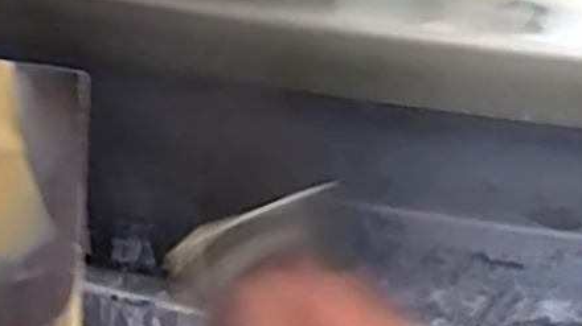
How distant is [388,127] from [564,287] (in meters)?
0.10

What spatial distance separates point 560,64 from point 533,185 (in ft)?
0.19

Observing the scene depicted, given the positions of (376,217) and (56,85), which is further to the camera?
(376,217)

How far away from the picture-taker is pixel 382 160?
0.36 metres

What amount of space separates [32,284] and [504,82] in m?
0.19

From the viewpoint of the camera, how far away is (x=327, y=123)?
368 mm

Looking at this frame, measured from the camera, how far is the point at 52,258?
0.815ft

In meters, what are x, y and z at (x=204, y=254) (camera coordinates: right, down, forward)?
(-0.020, 0.021, 0.199)

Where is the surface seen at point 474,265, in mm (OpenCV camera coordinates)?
(73, 42, 366)

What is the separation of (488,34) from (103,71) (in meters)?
0.15

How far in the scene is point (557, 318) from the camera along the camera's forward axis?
38.7cm

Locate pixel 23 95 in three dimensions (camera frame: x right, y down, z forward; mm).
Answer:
(-79, -20, 252)

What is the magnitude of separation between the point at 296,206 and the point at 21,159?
82 mm

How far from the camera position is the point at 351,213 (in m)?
0.36

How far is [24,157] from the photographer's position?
251 mm

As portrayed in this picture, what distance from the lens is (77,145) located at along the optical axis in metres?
0.24

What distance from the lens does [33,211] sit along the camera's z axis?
0.825 ft

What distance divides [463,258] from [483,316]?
0.04 m

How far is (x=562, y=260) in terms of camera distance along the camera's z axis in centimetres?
36.0
